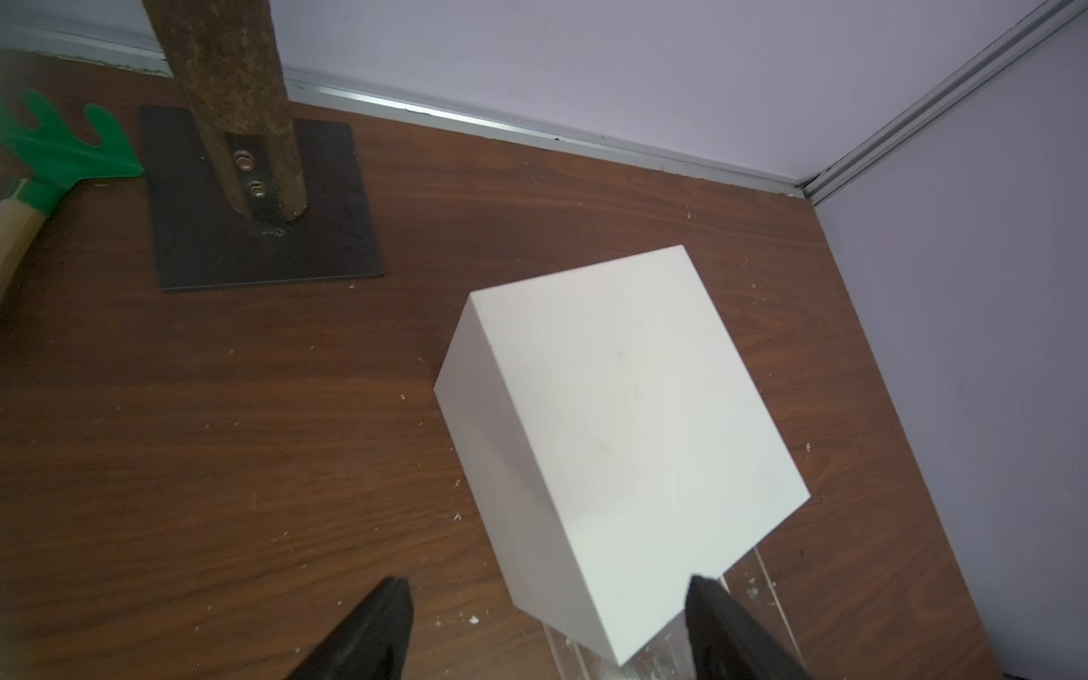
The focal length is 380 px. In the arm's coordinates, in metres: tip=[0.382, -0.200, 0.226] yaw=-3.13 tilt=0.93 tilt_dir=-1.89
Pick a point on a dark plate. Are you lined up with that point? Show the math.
Dark plate: pixel (259, 199)
Where the gripper would land, going straight down: (426, 549)
Error right in the picture: about -0.144 m
Error up in the picture: about 0.214 m
Picture right, in the arm's axes = (cos(yaw), sin(yaw)) = (cos(-3.13), sin(-3.13)) = (-1.000, -0.012)
Picture up, in the arm's axes = (-sin(yaw), cos(yaw)) = (0.012, -1.000)
Move = error right * picture right + error up * picture up = -0.144 * (-1.000, -0.012) + 0.214 * (0.012, -1.000) = (0.147, -0.212) m
New position = tip + move = (0.382, -0.200) + (0.147, -0.212) = (0.529, -0.412) m
Distance to move = sqrt(0.147^2 + (-0.212)^2) = 0.258 m
Lined up (within 0.02 m)? 0.258 >= 0.02, so no
